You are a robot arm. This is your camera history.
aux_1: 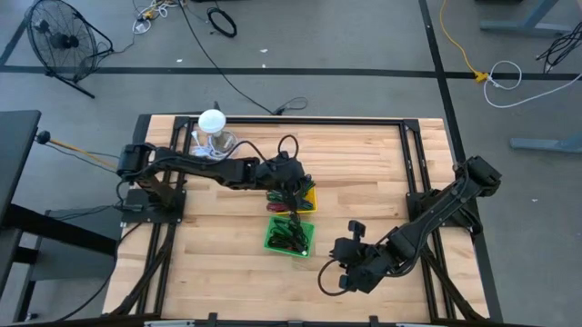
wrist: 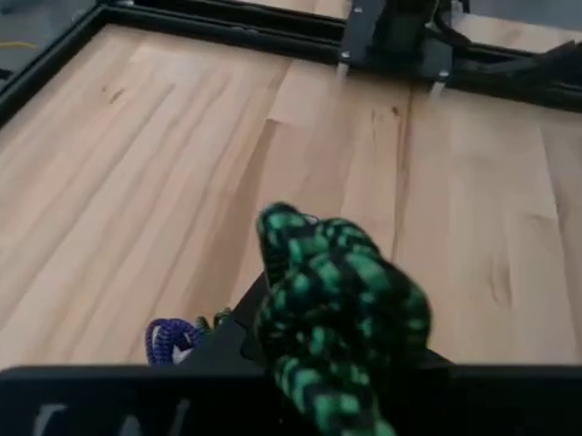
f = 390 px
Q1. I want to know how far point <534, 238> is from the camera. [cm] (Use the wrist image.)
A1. Approximately 34.7 centimetres.

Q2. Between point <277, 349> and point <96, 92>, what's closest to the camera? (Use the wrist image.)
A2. Point <277, 349>.

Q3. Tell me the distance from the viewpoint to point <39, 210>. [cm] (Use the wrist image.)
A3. Approximately 31.0 centimetres.

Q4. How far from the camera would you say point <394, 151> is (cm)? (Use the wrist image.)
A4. Approximately 39.2 centimetres.

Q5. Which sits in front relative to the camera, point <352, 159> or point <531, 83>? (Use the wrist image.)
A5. Point <352, 159>.

